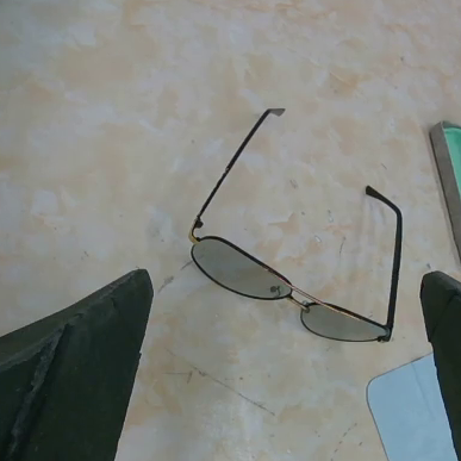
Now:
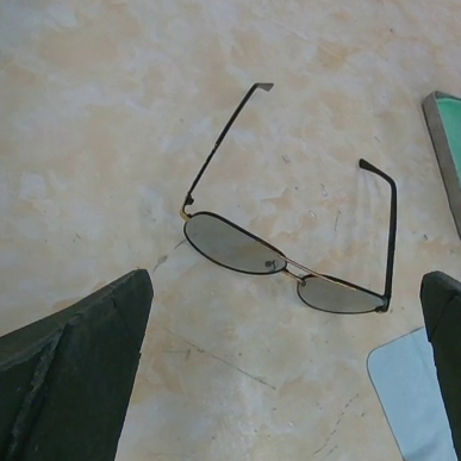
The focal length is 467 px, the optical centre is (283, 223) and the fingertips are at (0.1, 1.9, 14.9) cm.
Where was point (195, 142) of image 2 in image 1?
[206, 164]
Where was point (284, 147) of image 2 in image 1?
[292, 171]
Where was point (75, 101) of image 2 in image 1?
[90, 119]
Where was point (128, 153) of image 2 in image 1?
[139, 172]
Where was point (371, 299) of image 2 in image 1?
[373, 328]
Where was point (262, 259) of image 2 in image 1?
[267, 284]
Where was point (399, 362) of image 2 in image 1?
[398, 391]
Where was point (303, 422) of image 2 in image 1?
[300, 449]
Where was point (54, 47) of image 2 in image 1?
[72, 65]
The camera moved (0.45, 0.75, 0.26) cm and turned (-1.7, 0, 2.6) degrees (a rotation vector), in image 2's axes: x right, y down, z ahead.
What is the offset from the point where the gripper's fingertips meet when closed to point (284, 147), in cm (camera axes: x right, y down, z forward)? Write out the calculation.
Match in image 1: (292, 171)
Lens distortion: small
Without the rotation = (292, 171) rotated by (1.7, 0, -2.6) degrees = (289, 157)
Parallax in y = 157 - 147 = 10 px
Pixels from centre = 157 - 223 = -66 px
Depth = (focal length * move down - pixels from centre * move ahead) / parallax = (467 * 0.75 - (-66) * 0.26) / 10 = (350.25 - (-17.16)) / 10 = 367.41 / 10 = 36.7 cm
Right of the camera = (x - centre x) * depth / focal length = (284 - 283) * 36.7 / 467 = 0.1 cm
Down from the camera = (y - centre y) * depth / focal length = (147 - 223) * 36.7 / 467 = -6.0 cm
Offset = (right, down, depth) - fingertips = (0.1, -6.0, 36.7) - (0.1, 1.9, 14.9) = (0.0, -7.9, 21.8) cm
If I closed now, would that point be between the fingertips? no
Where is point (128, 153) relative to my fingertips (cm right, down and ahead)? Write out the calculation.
Match in image 1: (139, 172)
Lens distortion: small
Without the rotation = (139, 172) rotated by (1.7, 0, -2.6) degrees = (136, 165)
Parallax in y = 165 - 153 = 12 px
Pixels from centre = 165 - 223 = -58 px
Depth = (focal length * move down - pixels from centre * move ahead) / parallax = (467 * 0.75 - (-58) * 0.26) / 12 = (350.25 - (-15.08)) / 12 = 365.33 / 12 = 30.4 cm
Right of the camera = (x - centre x) * depth / focal length = (128 - 283) * 30.4 / 467 = -10.1 cm
Down from the camera = (y - centre y) * depth / focal length = (153 - 223) * 30.4 / 467 = -4.6 cm
Offset = (right, down, depth) - fingertips = (-10.1, -4.6, 30.4) - (0.1, 1.9, 14.9) = (-10.2, -6.5, 15.5) cm
If I closed now, would that point be between the fingertips? no
